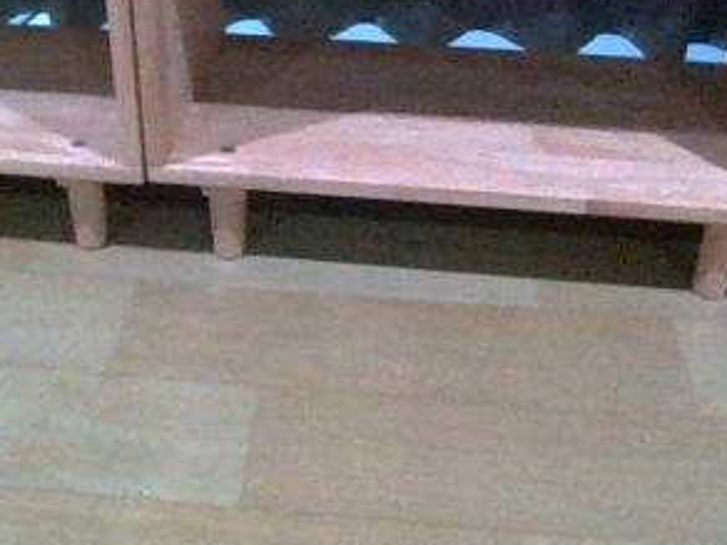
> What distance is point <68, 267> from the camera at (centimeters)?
95.4 cm
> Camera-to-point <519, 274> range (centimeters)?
97.9 cm
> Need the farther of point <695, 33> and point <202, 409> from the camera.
Point <695, 33>
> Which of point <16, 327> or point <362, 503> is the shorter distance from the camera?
Point <362, 503>
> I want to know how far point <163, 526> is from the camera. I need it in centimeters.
74.6 cm
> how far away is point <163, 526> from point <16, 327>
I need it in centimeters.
26.0 cm
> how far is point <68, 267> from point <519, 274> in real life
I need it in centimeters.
43.7 cm
